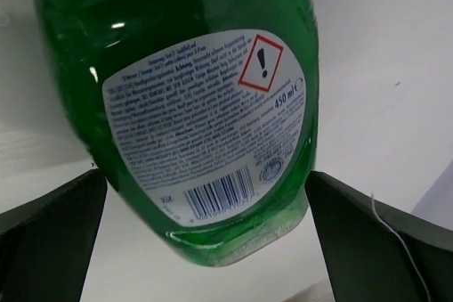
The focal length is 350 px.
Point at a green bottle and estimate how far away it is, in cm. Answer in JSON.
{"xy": [193, 27], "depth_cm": 9.3}
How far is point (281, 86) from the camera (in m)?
0.118
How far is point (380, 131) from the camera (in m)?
0.269
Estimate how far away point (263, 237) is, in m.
0.168
